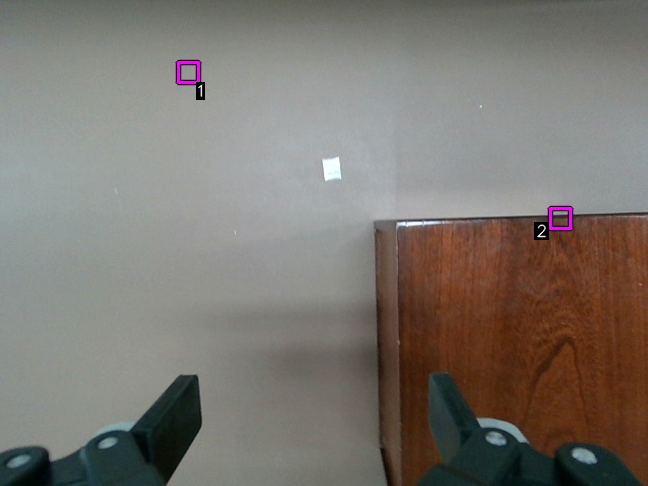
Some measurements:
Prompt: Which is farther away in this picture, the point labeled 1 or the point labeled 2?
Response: The point labeled 1 is further.

